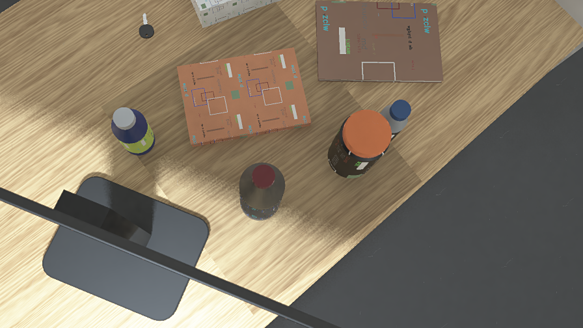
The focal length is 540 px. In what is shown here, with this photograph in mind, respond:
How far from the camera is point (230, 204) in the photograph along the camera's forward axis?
0.885 meters

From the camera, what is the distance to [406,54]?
96.4 cm

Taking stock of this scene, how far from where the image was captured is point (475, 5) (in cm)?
101.3

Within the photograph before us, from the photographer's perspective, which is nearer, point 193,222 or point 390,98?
point 193,222

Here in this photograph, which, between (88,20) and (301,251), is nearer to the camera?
(301,251)

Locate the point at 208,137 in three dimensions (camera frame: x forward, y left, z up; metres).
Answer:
(0.890, 0.136, 0.043)

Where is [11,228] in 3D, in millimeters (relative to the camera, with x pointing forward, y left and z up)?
(850, 439, -102)

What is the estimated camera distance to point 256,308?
849 mm

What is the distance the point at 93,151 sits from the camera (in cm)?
88.9

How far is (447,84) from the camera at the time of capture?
970 mm

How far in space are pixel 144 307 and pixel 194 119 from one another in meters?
0.307

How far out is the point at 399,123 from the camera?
829 mm

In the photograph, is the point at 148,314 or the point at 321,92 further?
the point at 321,92

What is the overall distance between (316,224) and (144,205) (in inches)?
10.94

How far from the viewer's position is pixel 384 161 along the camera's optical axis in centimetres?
92.4

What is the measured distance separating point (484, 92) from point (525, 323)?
868 mm

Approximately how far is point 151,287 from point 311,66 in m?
0.457
